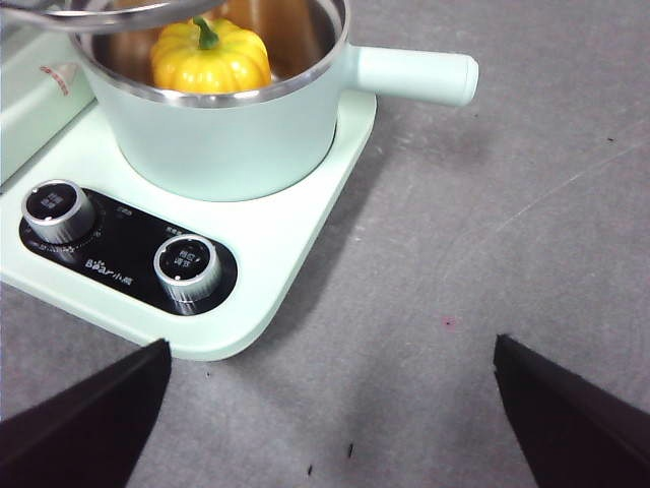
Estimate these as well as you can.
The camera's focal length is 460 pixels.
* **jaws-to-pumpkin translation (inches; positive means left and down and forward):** [+3.0, -3.0, +8.2]
